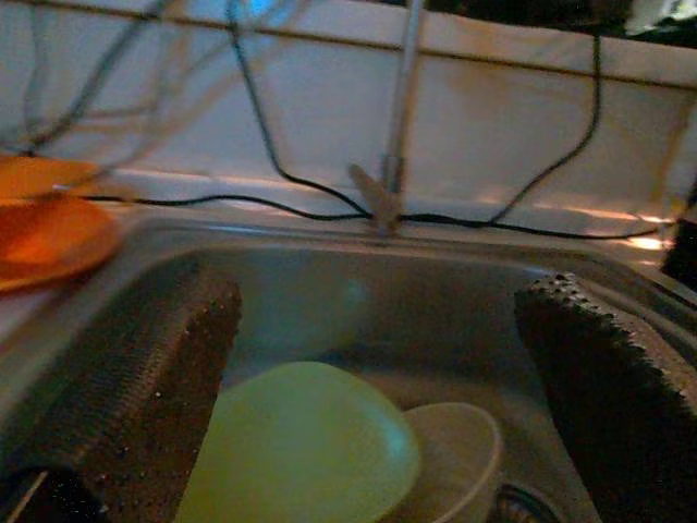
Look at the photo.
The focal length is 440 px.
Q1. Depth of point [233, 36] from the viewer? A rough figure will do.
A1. ~18 inches.

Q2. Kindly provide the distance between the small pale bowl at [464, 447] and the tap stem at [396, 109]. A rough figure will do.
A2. ~13 inches.

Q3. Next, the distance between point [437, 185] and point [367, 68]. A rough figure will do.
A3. ~7 inches.

